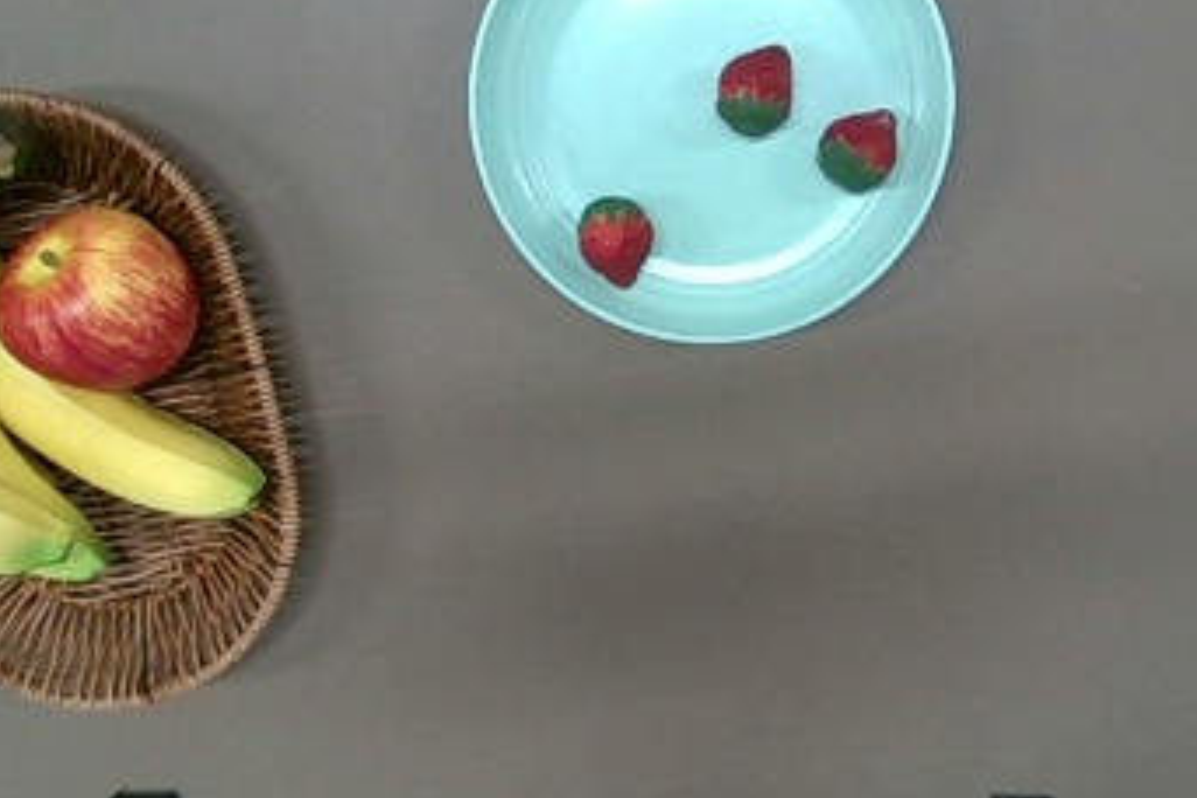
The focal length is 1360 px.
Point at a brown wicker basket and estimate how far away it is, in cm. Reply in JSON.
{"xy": [187, 596], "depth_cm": 62.7}
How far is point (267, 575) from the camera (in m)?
0.608
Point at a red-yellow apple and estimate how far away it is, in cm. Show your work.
Pixel: (92, 306)
Endpoints: (29, 236), (163, 369)
Span in pixels = √((163 - 29)² + (369 - 236)²) = 189 px
True span ≈ 7.5 cm
Distance = focal length · true span / span in pixels = 1360 · 7.5 / 189 = 54.0 cm
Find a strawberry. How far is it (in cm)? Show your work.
Pixel: (614, 225)
Endpoints: (616, 197), (616, 285)
Span in pixels = 285 - 197 = 88 px
True span ≈ 3.7 cm
Distance = focal length · true span / span in pixels = 1360 · 3.7 / 88 = 57.2 cm
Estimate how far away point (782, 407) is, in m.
0.603
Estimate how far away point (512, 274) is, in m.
0.598
